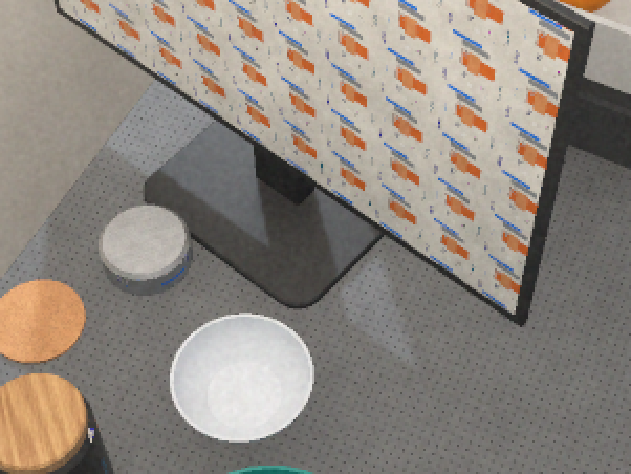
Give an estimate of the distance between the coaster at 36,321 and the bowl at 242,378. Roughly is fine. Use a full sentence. Taking depth into account, the coaster at 36,321 and the bowl at 242,378 are 0.20 m apart.
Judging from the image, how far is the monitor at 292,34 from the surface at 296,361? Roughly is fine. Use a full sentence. The distance of the monitor at 292,34 from the surface at 296,361 is about 0.29 m.
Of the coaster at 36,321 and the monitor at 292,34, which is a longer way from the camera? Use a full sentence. As for the coaster at 36,321 and the monitor at 292,34, the farther away is the coaster.
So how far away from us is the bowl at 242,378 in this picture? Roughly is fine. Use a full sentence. In camera coordinates, the bowl at 242,378 has a depth of 1.11 m.
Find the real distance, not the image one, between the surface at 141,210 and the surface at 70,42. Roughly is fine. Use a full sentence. Measured in 3D, the distance from the surface at 141,210 to the surface at 70,42 is 0.64 m.
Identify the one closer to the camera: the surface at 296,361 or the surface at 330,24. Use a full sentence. Of the surface at 330,24 and the surface at 296,361, the one nearer the lens is the surface at 330,24.
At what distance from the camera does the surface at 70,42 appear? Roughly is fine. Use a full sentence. Along the camera's viewing axis, the surface at 70,42 is 1.74 m out.
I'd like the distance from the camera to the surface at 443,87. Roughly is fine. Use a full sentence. The distance from the camera to the surface at 443,87 comes out to 0.90 m.
